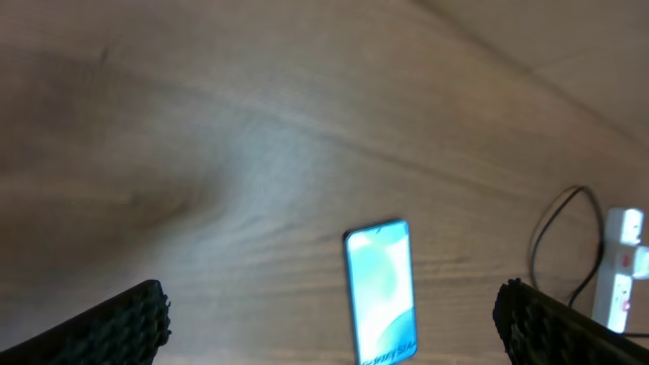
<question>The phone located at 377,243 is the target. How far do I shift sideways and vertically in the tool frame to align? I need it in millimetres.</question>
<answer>right: 53, down: 130</answer>
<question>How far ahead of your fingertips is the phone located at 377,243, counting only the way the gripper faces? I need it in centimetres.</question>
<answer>20.2</answer>
